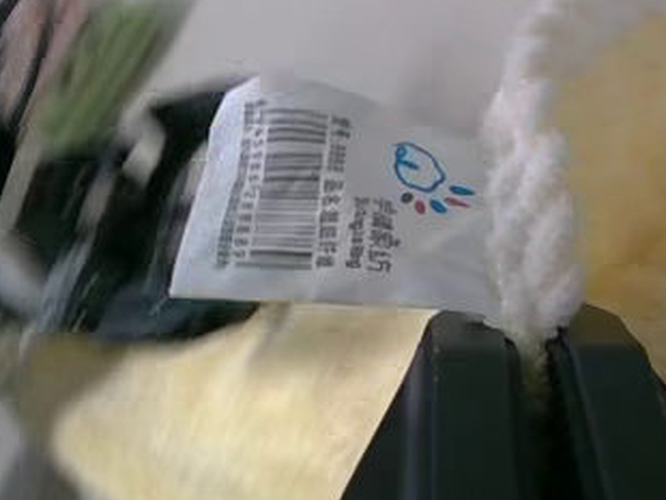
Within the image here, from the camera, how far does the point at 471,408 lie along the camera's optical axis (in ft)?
0.23

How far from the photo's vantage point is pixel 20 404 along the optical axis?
0.35 m

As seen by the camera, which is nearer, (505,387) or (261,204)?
(505,387)

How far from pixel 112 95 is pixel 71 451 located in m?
0.28

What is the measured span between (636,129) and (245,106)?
0.06 metres

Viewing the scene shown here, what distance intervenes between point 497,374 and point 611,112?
2.33 inches

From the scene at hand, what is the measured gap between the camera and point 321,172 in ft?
0.43

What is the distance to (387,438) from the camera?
0.07 metres

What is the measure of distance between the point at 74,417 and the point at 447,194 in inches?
9.47

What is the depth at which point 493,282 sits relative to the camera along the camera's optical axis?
0.09 meters

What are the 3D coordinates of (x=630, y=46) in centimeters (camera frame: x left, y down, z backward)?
(-4.3, -2.9, -11.8)

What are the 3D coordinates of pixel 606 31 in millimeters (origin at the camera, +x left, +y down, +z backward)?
(-38, -31, -115)

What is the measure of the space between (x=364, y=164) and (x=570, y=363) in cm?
6.1

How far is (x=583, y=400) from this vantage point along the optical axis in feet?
0.23

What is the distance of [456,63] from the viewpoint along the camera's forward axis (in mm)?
334

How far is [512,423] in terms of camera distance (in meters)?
0.07

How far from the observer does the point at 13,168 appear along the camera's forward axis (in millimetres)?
307

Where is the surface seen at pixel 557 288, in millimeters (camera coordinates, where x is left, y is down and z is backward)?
(-23, 4, -84)

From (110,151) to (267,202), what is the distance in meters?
0.20

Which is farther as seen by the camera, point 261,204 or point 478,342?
point 261,204
